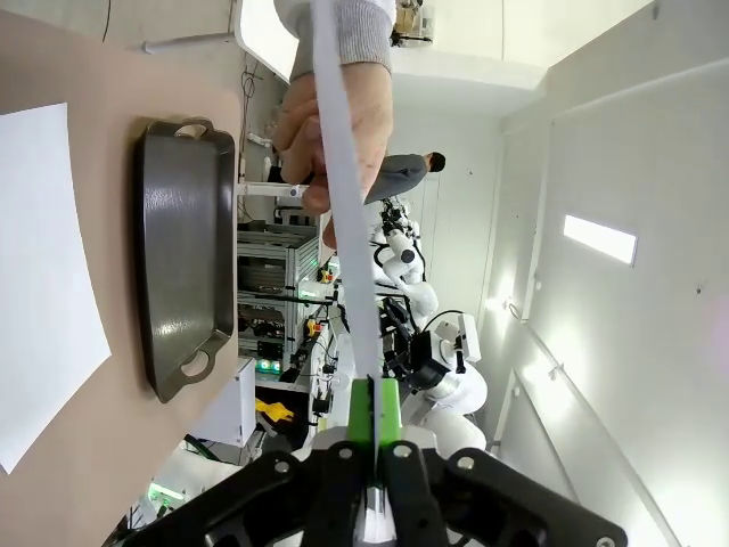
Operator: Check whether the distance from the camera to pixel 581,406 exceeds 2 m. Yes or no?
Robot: Yes.
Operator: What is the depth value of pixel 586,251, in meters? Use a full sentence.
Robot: Pixel 586,251 has a depth from the camera of 2.838 m.
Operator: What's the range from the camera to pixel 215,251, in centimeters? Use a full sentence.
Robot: The range from the camera to pixel 215,251 is 72.9 cm.
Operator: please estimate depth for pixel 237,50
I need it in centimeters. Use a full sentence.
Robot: Measured from the camera, pixel 237,50 is 266.3 cm away.
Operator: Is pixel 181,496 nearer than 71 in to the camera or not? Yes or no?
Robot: Yes.
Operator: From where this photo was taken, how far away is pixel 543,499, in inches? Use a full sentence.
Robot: Pixel 543,499 has a depth from the camera of 3.3 in.
